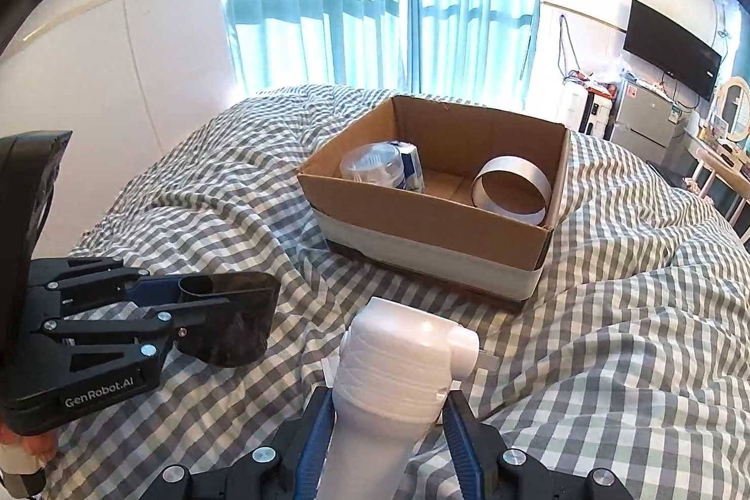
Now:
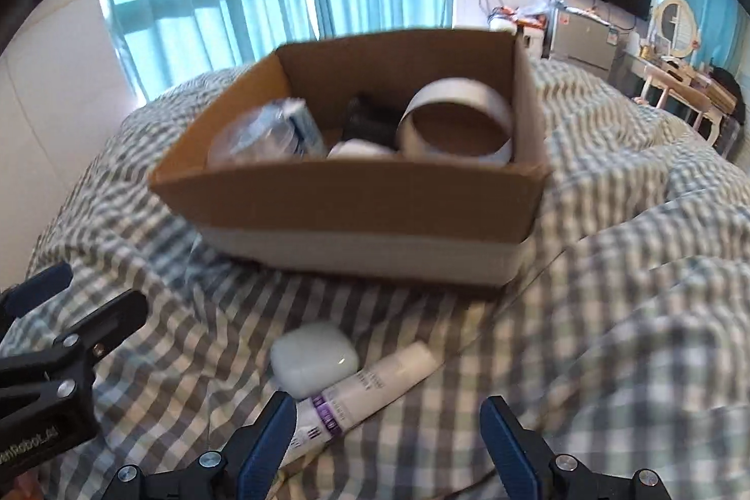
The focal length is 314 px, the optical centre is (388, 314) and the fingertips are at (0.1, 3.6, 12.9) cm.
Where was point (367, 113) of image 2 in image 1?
[453, 164]
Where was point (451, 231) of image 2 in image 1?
[494, 257]
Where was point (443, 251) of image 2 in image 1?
[487, 269]
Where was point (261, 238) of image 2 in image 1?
[366, 235]
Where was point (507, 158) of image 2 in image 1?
[539, 220]
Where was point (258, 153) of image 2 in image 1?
[378, 177]
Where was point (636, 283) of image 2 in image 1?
[612, 315]
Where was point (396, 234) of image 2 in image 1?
[461, 252]
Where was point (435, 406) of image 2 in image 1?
[463, 366]
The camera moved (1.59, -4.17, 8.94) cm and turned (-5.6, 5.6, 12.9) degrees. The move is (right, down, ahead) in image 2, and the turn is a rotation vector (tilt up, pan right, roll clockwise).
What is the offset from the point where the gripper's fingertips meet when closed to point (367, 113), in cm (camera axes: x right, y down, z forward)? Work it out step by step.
Same point in image 1: (453, 164)
Lens distortion: too large to triangulate
Depth ~ 22.4 cm
Right of the camera ~ -1.8 cm
Down from the camera ~ -17.0 cm
From the fingertips = (right, down, depth) - fingertips = (-1.8, -17.0, 22.4) - (0.1, 3.6, 12.9) = (-1.9, -20.6, 9.5) cm
Between the fingers? no
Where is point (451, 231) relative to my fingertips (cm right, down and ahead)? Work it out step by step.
Same point in image 1: (494, 257)
Lens distortion: too large to triangulate
Depth ~ 13.2 cm
Right of the camera = (x - centre x) * depth / focal length = (451 - 388) * 13.2 / 314 = 2.6 cm
Down from the camera = (y - centre y) * depth / focal length = (231 - 314) * 13.2 / 314 = -3.5 cm
From the fingertips = (right, down, depth) - fingertips = (2.6, -3.5, 13.2) - (0.1, 3.6, 12.9) = (2.5, -7.1, 0.3) cm
Between the fingers? no
